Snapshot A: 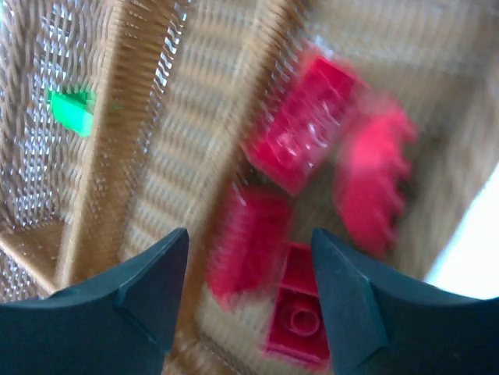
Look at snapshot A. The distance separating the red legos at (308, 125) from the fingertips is 6 cm.
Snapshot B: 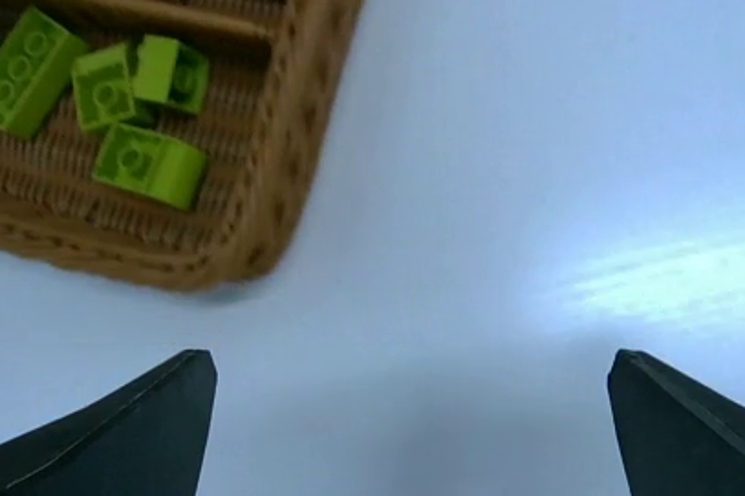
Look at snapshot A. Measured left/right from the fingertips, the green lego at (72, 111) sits 13 cm left.
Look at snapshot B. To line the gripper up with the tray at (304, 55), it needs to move 5 cm left.
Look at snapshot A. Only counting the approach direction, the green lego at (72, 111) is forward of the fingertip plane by 10 cm.
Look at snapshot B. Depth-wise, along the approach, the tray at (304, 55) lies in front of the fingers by 19 cm.
